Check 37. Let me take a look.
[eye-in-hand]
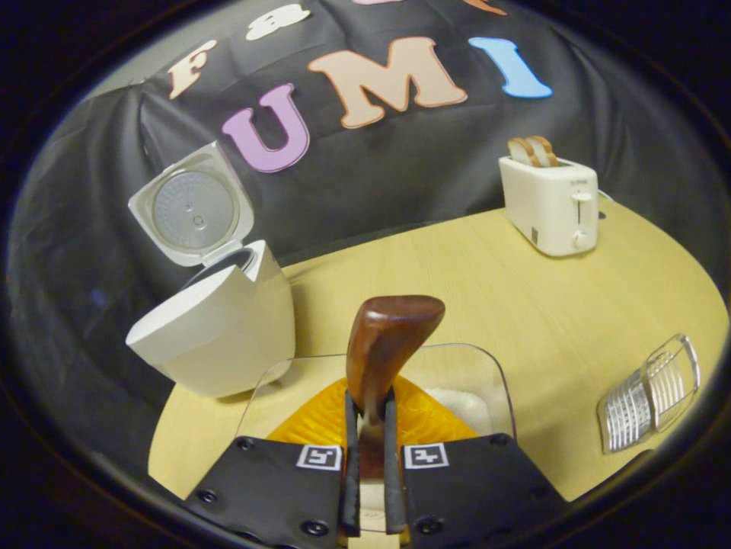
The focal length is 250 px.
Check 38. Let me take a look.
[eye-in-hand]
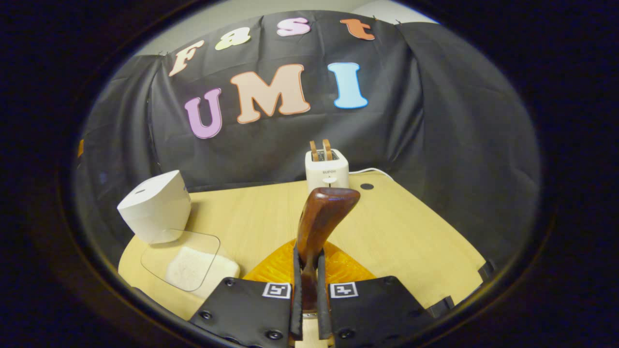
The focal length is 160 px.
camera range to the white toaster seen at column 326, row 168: 41.3 cm.
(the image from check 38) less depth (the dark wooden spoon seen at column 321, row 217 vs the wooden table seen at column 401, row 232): The dark wooden spoon.
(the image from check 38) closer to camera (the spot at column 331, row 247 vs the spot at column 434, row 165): The spot at column 331, row 247.
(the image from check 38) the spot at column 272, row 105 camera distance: 65.5 cm.
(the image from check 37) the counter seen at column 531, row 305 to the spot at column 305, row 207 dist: 66.5 cm.
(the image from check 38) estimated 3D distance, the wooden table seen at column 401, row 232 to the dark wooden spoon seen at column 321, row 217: 37.0 cm.
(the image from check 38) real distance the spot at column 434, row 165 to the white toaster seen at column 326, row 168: 71.2 cm.
